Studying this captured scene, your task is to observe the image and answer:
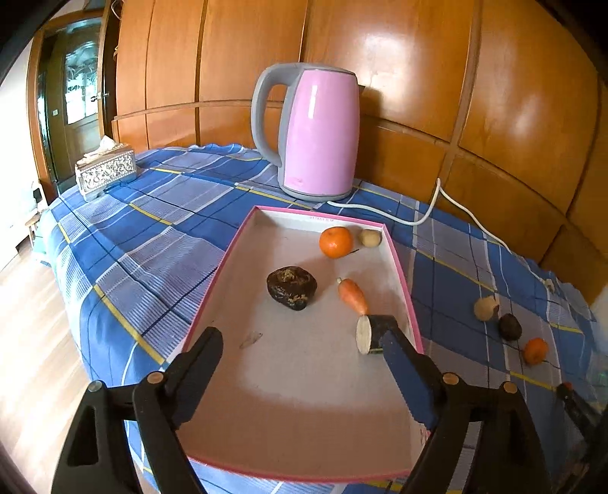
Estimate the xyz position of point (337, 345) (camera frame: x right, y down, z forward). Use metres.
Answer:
(0.031, 0.072, 0.199)

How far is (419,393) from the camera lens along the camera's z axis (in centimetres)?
6.7

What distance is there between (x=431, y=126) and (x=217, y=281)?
51.4cm

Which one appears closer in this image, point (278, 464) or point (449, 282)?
point (278, 464)

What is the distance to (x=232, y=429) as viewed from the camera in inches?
5.28

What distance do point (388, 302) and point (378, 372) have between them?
8.4 cm

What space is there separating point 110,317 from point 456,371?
374mm

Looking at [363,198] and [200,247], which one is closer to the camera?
[200,247]

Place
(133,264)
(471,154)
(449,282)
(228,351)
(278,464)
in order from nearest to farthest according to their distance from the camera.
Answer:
(278,464) → (228,351) → (133,264) → (449,282) → (471,154)

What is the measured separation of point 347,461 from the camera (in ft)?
0.400

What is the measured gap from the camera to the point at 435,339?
0.215 metres

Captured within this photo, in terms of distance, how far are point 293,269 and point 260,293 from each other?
0.140 feet

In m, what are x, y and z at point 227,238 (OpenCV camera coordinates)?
(-0.102, -0.036, 0.307)

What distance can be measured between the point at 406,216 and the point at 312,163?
0.205 m

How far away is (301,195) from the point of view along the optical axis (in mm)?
398

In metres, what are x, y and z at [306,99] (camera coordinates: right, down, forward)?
(0.007, -0.258, 0.299)

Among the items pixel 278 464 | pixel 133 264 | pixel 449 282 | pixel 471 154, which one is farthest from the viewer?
pixel 471 154

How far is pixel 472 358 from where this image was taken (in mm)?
198

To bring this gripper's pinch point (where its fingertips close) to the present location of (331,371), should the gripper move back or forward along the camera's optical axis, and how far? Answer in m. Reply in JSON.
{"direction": "forward", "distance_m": 0.049}

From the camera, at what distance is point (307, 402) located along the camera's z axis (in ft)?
0.518

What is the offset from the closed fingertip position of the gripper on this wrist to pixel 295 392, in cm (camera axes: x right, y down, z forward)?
(-0.5, 6.5, 3.3)

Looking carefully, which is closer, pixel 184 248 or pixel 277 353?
pixel 277 353

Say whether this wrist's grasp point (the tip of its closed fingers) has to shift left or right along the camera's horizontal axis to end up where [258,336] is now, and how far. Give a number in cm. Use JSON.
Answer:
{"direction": "left", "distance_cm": 3.8}

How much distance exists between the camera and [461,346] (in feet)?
0.690

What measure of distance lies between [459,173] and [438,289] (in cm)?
32.8

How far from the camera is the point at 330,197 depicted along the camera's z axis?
0.399 meters

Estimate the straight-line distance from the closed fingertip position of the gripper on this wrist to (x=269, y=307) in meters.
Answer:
0.098
